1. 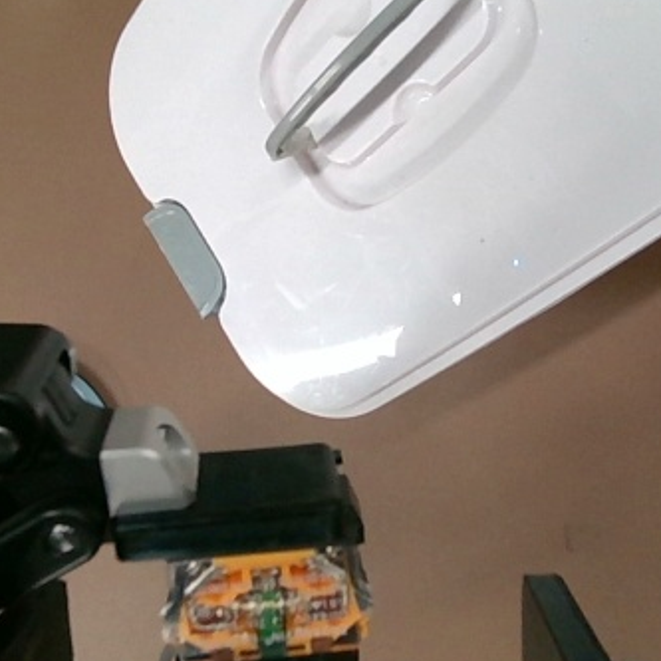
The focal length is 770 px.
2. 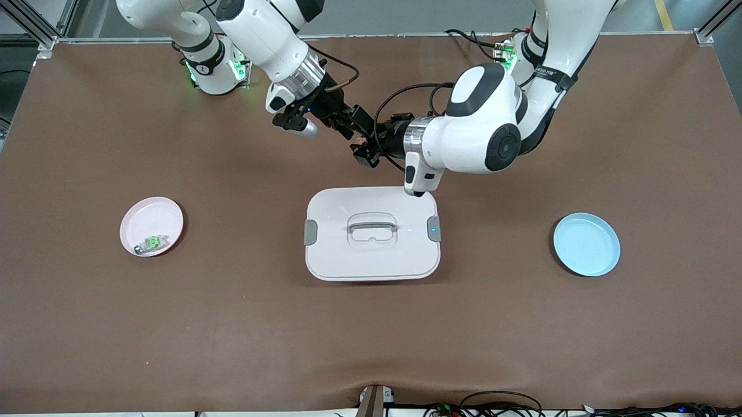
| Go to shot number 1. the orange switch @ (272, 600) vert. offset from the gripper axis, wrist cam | Down by 29 mm. |
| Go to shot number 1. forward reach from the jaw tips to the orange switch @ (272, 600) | 52 mm. |
